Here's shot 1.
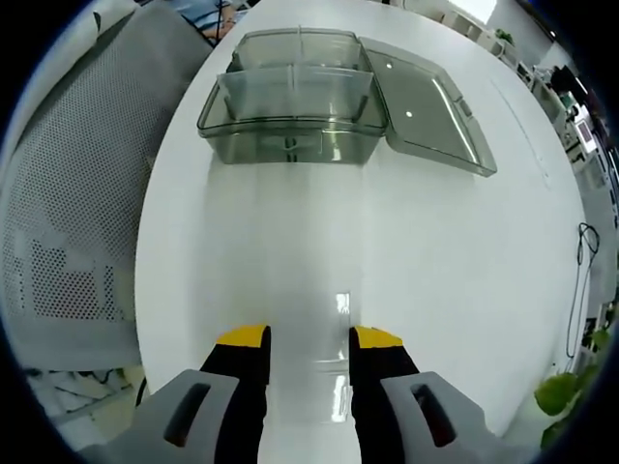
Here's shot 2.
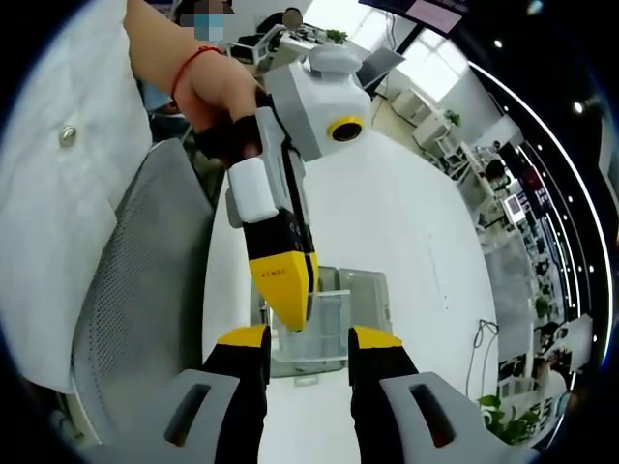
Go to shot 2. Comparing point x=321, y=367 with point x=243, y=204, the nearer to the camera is point x=243, y=204.
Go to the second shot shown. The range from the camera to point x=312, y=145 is 14.7 cm.
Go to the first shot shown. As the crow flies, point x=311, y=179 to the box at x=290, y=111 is 6.7 cm.
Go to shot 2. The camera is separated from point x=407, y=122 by 375.4 cm.
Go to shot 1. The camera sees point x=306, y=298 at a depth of 12.4 cm.
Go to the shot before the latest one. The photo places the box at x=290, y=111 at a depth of 14.8 cm.
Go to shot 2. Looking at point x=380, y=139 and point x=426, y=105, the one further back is point x=426, y=105.
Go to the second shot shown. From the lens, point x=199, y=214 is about 27.5 cm away.
